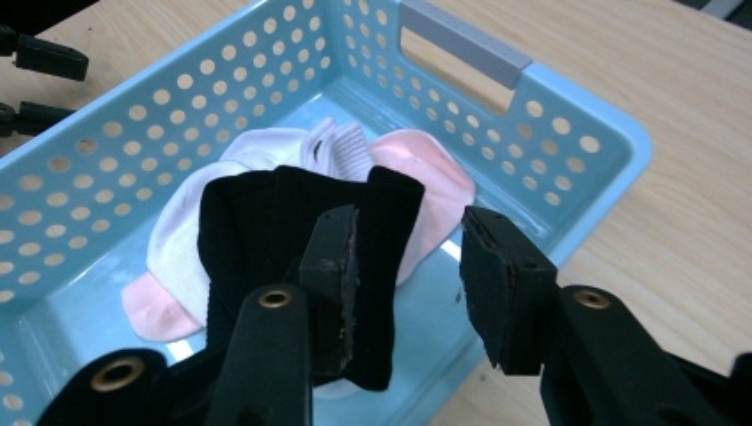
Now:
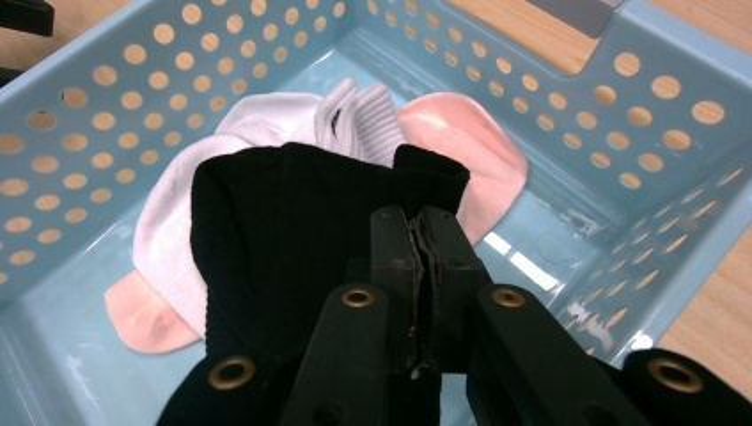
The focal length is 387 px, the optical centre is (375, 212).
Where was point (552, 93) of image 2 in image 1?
[489, 129]
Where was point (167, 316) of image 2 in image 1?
[174, 309]
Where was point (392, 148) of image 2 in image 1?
[364, 171]
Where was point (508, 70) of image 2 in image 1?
[456, 111]
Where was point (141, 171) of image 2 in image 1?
[157, 190]
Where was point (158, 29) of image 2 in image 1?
[181, 78]
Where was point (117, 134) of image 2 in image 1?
[141, 158]
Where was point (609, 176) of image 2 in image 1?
[538, 196]
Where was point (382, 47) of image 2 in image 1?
[361, 92]
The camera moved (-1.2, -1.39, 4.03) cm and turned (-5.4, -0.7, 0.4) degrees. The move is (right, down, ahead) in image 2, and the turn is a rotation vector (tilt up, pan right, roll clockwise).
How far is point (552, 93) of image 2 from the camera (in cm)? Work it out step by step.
In image 1: (489, 129)
Lens distortion: small
Corrected for the turn = (489, 129) rotated by (5.4, 0.7, -0.4) degrees = (496, 89)
Disparity in x = 496 - 552 = -56 px
Pixels from centre = 496 - 375 = 121 px
Depth = (focal length × move right - pixels from centre × move ahead) / disparity = (387 × (-1.2) - 121 × 4.03) / (-56) = (-464.4 - 487.63) / (-56) = -952.03 / (-56) = 17.0 cm
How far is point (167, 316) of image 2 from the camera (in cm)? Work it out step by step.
In image 1: (174, 309)
Lens distortion: small
Corrected for the turn = (174, 309) rotated by (5.4, 0.7, -0.4) degrees = (184, 272)
Disparity in y = 272 - 316 = -44 px
Pixels from centre = 272 - 212 = 60 px
Depth = (focal length × move down - pixels from centre × move ahead) / disparity = (387 × (-1.39) - 60 × 4.03) / (-44) = (-537.93 - 241.8) / (-44) = -779.73 / (-44) = 17.7 cm
